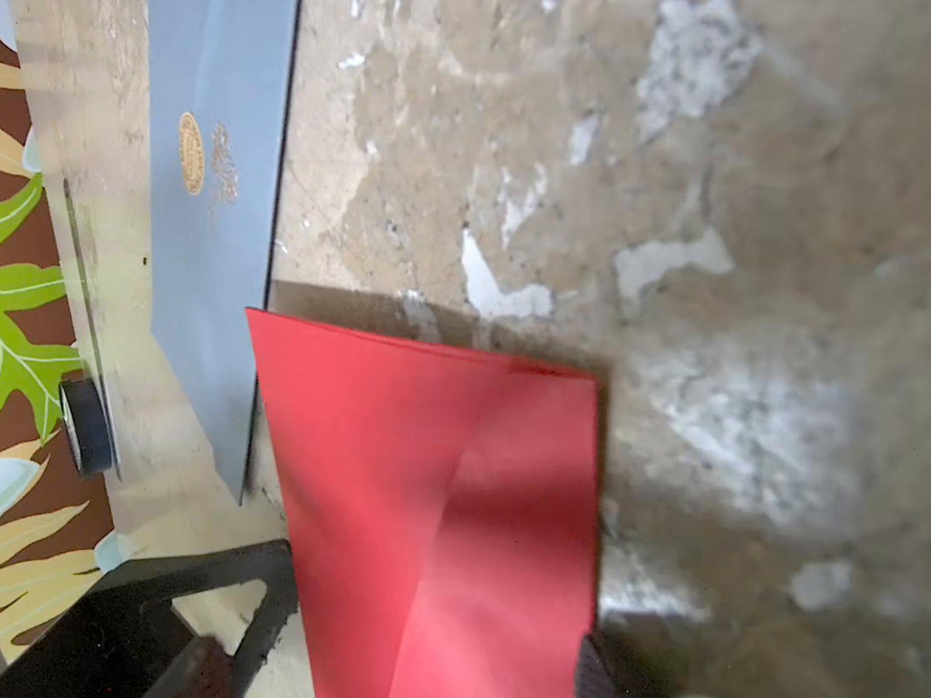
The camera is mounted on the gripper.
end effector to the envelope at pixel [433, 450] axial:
2.9cm.
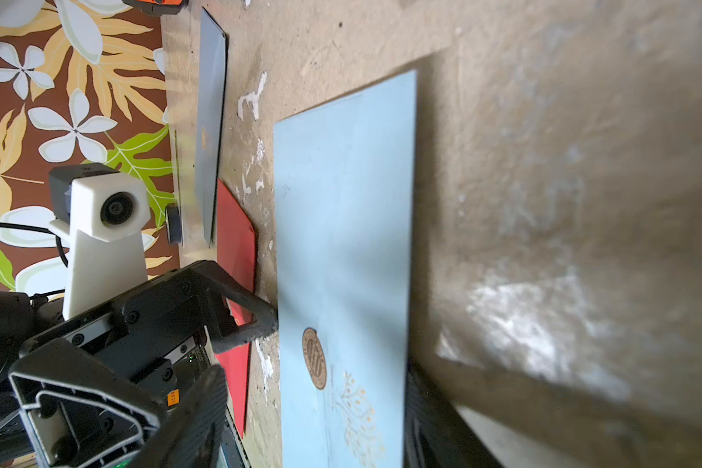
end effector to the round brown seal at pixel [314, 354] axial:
5.3cm.
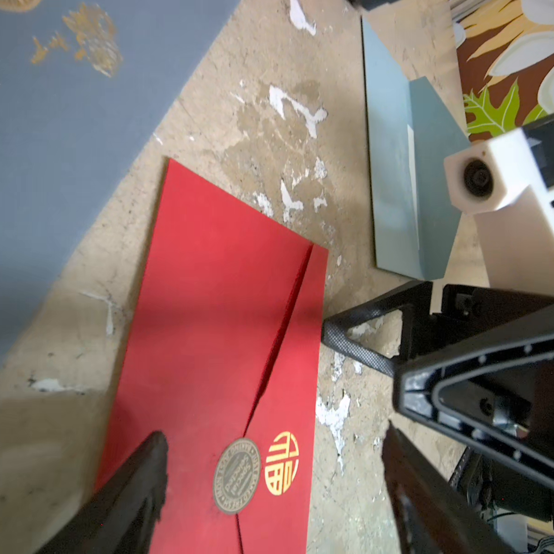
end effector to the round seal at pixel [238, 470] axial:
2.0cm.
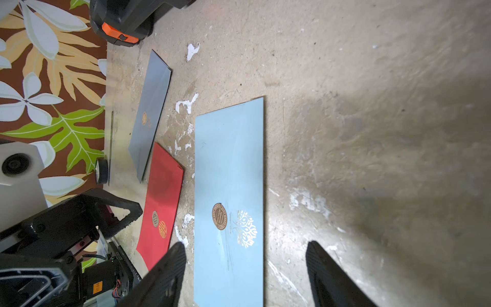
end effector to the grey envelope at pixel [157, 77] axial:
26.2cm.
